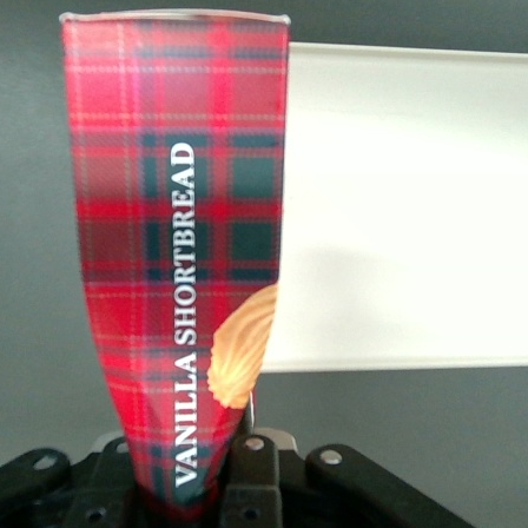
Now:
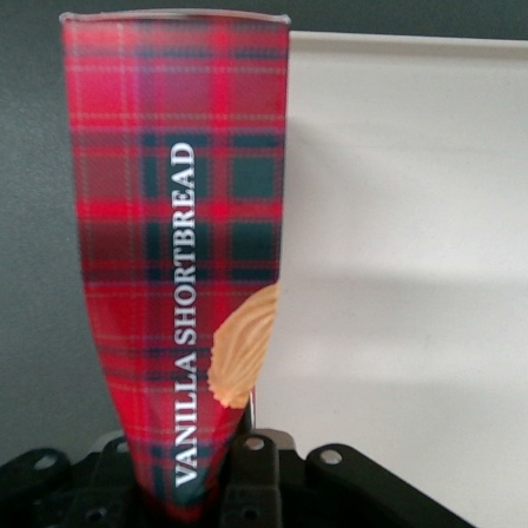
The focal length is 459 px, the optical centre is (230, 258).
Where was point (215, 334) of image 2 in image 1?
moved
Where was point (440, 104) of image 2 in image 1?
[381, 85]
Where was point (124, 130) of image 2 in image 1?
moved
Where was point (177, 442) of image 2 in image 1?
moved
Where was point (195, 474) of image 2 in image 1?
moved
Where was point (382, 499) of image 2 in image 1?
on the gripper
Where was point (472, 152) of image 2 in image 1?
[399, 115]
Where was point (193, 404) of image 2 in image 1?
moved
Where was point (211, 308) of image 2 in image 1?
moved
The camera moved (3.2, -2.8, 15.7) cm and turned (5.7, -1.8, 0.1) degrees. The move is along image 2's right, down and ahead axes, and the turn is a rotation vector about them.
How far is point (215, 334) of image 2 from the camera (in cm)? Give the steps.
Match in image 1: it moved, so can't triangulate
Depth ~ 9.0 cm
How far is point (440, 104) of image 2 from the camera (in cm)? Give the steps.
Match in image 1: (381, 85)
Lens distortion: small
Without the rotation = (381, 85) rotated by (-5.7, 1.8, -0.1) degrees = (392, 134)
Disparity in x = 392 - 440 = -48 px
Pixels from centre = 392 - 230 = 162 px
Depth = (focal length * move right - pixels from centre * move ahead) / disparity = (459 * 3.2 - 162 * 15.7) / (-48) = (1468.8 - 2543.4) / (-48) = -1074.6 / (-48) = 22.4 cm
